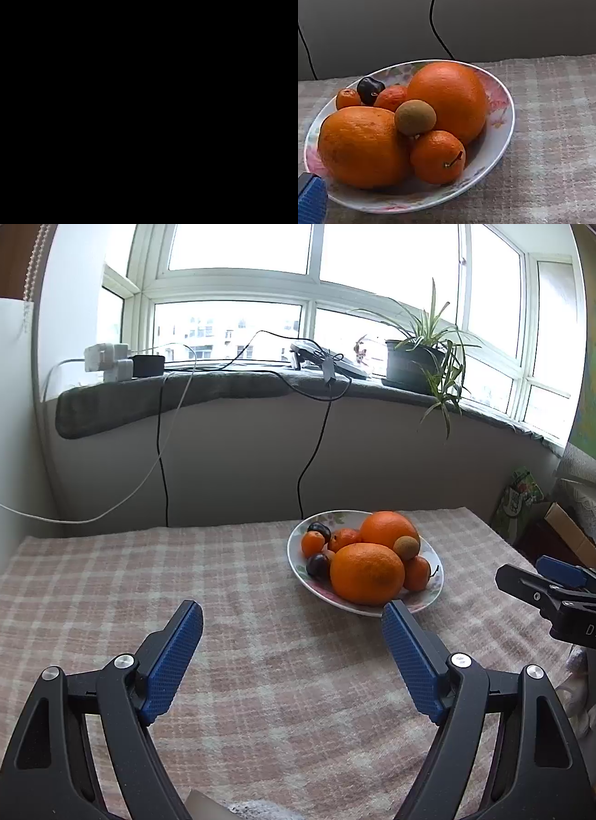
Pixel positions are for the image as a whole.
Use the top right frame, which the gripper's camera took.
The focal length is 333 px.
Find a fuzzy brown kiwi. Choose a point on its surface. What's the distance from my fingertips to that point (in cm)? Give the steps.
Where the fingertips would meet: pixel (464, 176), depth: about 12.9 cm
Fuzzy brown kiwi: pixel (414, 116), depth: about 21.6 cm
Ahead = object depth - fingertip depth = 21.6 - 12.9 = 8.7 cm
Right of the fingertips: about -3.1 cm
Down from the fingertips: about -1.6 cm
Distance = sqrt(ahead^2 + right^2 + down^2) = sqrt(8.7^2 + (-3.1)^2 + (-1.6)^2) = 9.4 cm
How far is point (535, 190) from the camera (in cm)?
23.0
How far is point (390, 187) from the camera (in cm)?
23.0
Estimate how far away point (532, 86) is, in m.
0.333
